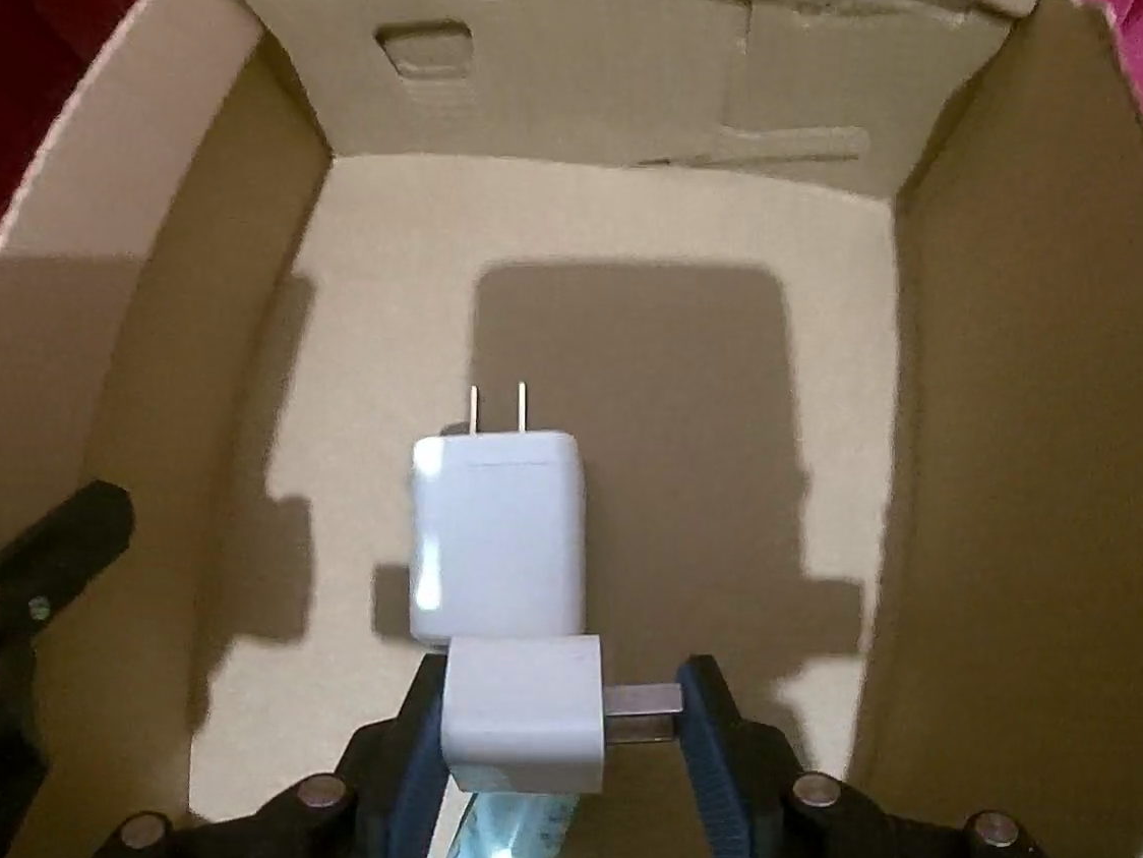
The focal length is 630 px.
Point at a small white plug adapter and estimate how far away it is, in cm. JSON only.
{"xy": [499, 513], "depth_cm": 14.7}
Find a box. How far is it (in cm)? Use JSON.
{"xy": [793, 182], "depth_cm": 17.9}
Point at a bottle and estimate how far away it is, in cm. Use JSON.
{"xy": [510, 835], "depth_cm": 13.8}
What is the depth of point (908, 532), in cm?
15.9
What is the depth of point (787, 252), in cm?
17.6
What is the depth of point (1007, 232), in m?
0.108
